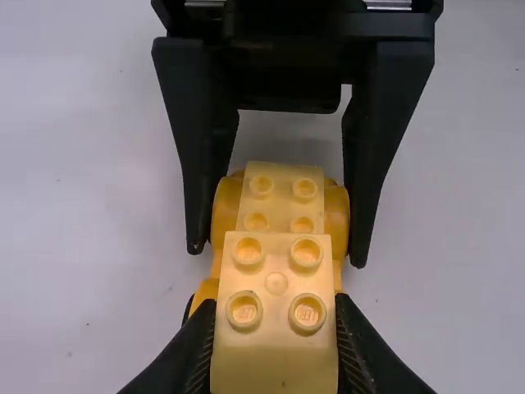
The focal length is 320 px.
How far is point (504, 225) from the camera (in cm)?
16.2
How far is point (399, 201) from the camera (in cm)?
16.9
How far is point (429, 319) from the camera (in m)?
0.138
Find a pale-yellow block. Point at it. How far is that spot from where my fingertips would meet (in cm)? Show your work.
Where the fingertips would meet: pixel (271, 316), depth ≈ 9.5 cm
Pale-yellow block: pixel (276, 342), depth ≈ 8.0 cm
Forward = object depth − fingertip depth = 8.0 − 9.5 = -1.5 cm
Right of the fingertips ≈ 0.1 cm
Down from the fingertips ≈ 0.1 cm
Total distance = √(forward² + right² + down²) = √((-1.5)² + 0.1² + 0.1²) = 1.5 cm
